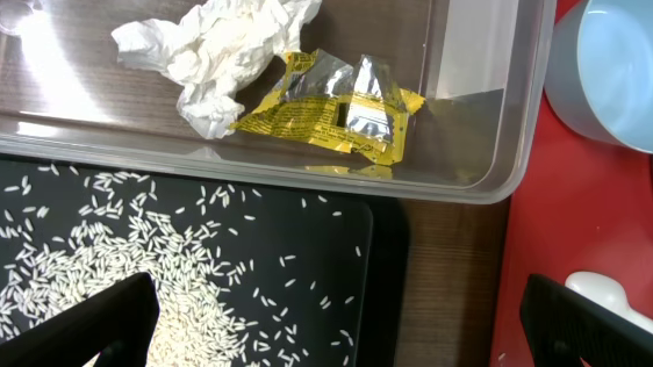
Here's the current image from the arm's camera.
How far do the fingertips need to slide left or right to match up with the white tissue seen at (210, 52)? Tell me briefly. 0.067 m to the left or so.
vertical distance from gripper axis to the white tissue seen at (210, 52) (end-effector frame)? Tell me briefly. I'd say 0.036 m up.
I need the approach-axis distance from the fingertips to the white tissue seen at (210, 52). Tell me briefly. It's 0.126 m.
From the jaws, how far left or right is the red tray seen at (588, 223)? Tell me briefly. My estimate is 0.182 m to the right.
What's the forward offset of the red tray seen at (588, 223) from the fingertips along the tool axis? Tell me briefly. I'd say 0.156 m.
